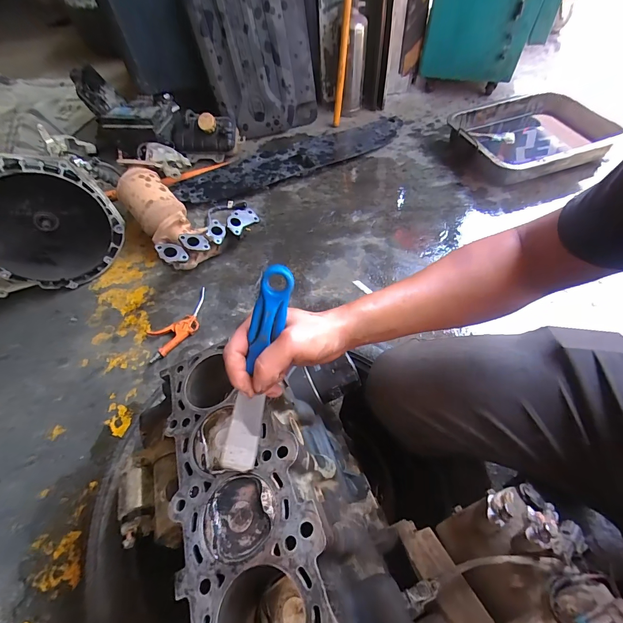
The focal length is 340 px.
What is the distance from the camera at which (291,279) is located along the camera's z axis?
0.287 m

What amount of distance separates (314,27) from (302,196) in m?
0.696

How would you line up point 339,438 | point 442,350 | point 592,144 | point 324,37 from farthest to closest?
point 324,37
point 592,144
point 339,438
point 442,350

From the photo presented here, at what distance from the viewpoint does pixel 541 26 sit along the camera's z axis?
54.91 inches

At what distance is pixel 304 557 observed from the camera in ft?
0.927

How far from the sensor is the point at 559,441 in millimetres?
400

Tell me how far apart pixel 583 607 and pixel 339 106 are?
164.1 cm

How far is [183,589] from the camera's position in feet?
0.964

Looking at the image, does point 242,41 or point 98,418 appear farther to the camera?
point 242,41

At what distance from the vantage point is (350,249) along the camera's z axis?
1.019 meters

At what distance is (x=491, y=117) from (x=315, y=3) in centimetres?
79.3

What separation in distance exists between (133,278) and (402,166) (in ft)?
3.338

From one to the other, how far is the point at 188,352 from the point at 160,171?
609 mm

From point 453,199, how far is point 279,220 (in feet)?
1.940

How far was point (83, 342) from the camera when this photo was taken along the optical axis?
900mm

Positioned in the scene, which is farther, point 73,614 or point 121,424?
point 121,424

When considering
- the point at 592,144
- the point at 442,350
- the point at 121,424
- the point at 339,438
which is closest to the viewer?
the point at 442,350

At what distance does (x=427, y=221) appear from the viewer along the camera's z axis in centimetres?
105.9

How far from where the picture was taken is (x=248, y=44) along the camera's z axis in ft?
3.887

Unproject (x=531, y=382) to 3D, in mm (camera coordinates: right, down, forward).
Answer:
(279, 90, 425)

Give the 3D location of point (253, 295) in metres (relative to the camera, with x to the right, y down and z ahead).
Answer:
(-0.162, -0.044, 0.935)

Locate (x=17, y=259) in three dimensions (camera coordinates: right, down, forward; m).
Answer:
(-0.800, -0.142, 0.911)

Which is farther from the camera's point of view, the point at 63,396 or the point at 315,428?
the point at 63,396
